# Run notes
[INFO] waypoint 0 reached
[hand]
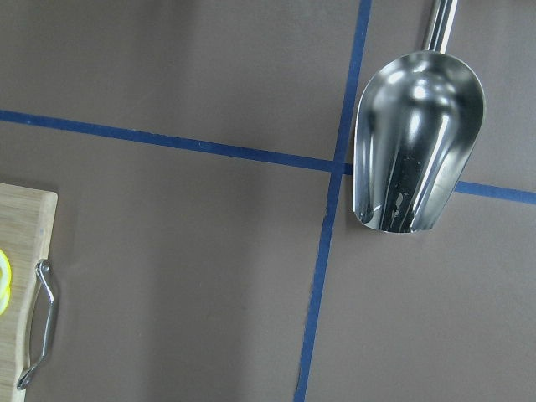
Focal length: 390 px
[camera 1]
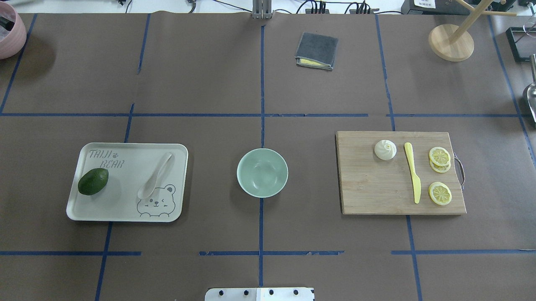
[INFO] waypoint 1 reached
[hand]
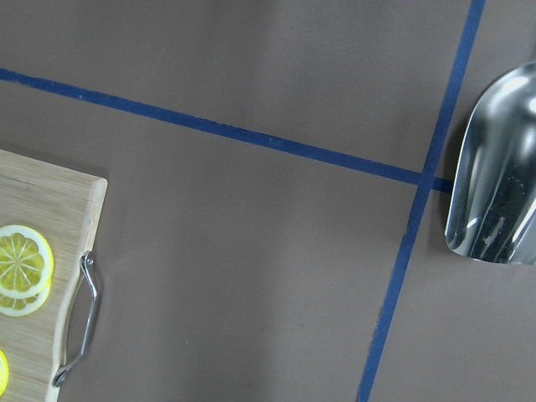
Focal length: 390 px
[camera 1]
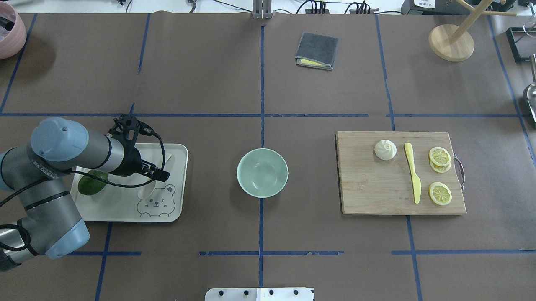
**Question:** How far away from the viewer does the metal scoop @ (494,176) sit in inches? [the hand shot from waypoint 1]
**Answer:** 11.0

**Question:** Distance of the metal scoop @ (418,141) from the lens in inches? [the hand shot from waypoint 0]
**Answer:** 12.5

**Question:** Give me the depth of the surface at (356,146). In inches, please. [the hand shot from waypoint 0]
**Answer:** 13.0

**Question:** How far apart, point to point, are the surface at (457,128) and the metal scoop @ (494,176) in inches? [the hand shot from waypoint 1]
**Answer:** 1.8

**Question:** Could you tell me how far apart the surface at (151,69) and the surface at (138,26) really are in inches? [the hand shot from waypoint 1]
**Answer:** 1.4

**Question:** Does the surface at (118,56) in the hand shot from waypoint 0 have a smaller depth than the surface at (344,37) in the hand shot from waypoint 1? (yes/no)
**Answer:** No

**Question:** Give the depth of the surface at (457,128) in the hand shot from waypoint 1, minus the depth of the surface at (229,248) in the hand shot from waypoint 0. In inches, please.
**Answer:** -2.0

